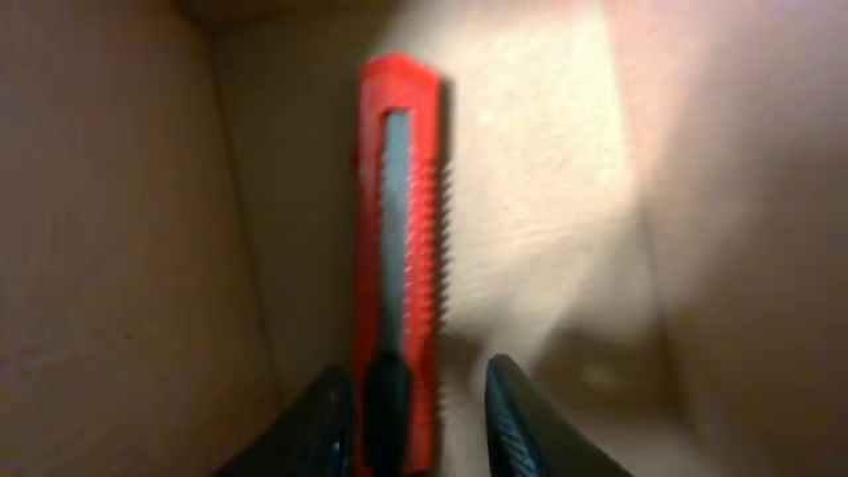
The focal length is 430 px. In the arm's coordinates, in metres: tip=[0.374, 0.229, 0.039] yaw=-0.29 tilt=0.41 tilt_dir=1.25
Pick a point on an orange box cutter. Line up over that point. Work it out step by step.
Orange box cutter: pixel (399, 86)
Going straight down, the gripper lands at: (418, 346)
Gap right in the picture ~ -0.007 m
Gap up in the picture ~ 0.079 m
Picture right, in the arm's axes = (cos(yaw), sin(yaw)) = (cos(-0.29), sin(-0.29)) = (0.958, -0.286)
Picture up, in the arm's axes = (-sin(yaw), cos(yaw)) = (0.286, 0.958)
Move = gap right * picture right + gap up * picture up = -0.007 * (0.958, -0.286) + 0.079 * (0.286, 0.958) = (0.016, 0.078) m
New position = tip + move = (0.374, 0.229) + (0.016, 0.078) = (0.390, 0.307) m
Distance to move = sqrt(0.016**2 + 0.078**2) = 0.080 m
Lined up to begin with (within 0.02 m)? 0.080 >= 0.02, so no
